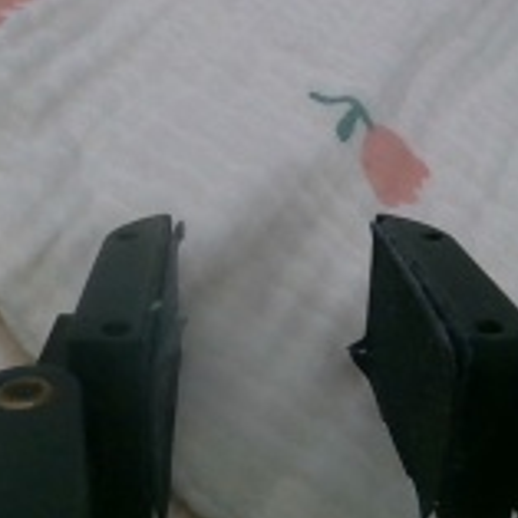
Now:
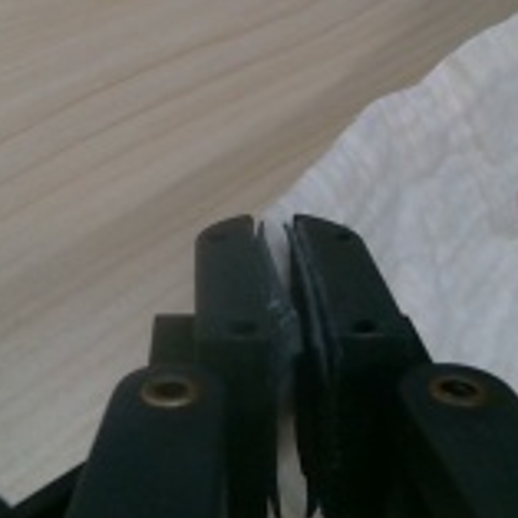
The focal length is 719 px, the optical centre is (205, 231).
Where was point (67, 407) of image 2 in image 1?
out of view
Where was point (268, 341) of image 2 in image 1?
on the gripper
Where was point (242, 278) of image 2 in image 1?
on the gripper
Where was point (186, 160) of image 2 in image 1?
out of view
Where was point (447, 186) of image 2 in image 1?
out of view
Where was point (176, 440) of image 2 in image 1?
on the gripper
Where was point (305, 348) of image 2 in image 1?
on the gripper
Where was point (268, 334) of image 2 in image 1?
on the gripper
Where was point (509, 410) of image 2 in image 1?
on the gripper
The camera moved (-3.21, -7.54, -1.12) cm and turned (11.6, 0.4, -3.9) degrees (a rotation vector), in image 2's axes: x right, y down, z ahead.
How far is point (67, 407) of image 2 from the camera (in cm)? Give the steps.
Same point in image 1: out of view, so can't triangulate
Depth by eye ≈ 15.9 cm
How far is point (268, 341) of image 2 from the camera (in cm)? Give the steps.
Same point in image 1: it moves with the camera, so can't triangulate
Depth by eye ≈ 7.9 cm
